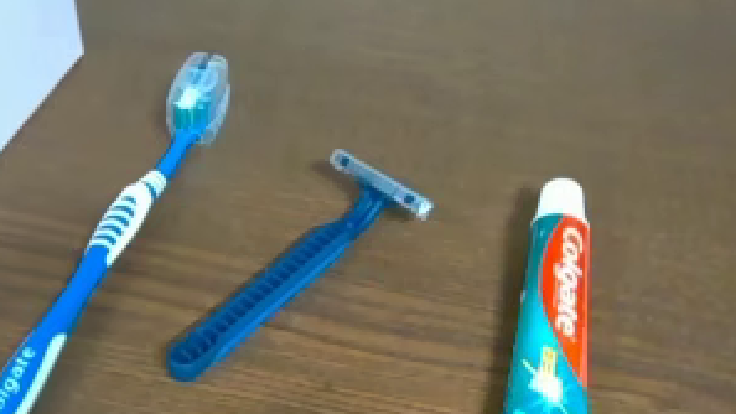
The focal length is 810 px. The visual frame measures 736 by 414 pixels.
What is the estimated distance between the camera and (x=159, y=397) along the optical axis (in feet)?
0.81

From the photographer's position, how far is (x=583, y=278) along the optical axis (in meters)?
0.28

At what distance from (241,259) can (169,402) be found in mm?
66

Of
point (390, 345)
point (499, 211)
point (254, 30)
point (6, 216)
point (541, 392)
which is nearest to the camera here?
point (541, 392)

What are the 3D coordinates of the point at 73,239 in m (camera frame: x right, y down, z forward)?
(-0.109, 0.012, 0.294)

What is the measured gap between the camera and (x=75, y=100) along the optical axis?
35.2 centimetres

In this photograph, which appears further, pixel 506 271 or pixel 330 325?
pixel 506 271

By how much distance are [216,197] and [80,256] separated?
0.06 metres

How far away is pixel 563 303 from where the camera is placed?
0.890ft

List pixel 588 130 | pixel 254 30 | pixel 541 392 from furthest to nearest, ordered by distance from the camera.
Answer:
pixel 254 30, pixel 588 130, pixel 541 392

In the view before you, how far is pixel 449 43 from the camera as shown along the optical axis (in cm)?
41.8

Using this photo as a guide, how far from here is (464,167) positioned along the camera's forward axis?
0.35 metres

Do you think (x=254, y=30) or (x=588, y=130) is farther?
(x=254, y=30)

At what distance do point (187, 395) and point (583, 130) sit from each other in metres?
0.22

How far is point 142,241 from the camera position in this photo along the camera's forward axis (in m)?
0.30

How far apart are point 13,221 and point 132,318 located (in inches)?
2.65

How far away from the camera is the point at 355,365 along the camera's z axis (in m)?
0.27

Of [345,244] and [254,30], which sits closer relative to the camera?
[345,244]

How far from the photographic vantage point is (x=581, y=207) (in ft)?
1.02

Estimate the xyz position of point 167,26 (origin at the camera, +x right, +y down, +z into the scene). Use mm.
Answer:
(-99, -88, 403)

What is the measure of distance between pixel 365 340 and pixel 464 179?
0.10 meters

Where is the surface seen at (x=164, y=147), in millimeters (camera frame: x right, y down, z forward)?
(-85, -24, 337)

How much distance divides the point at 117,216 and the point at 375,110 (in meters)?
0.13
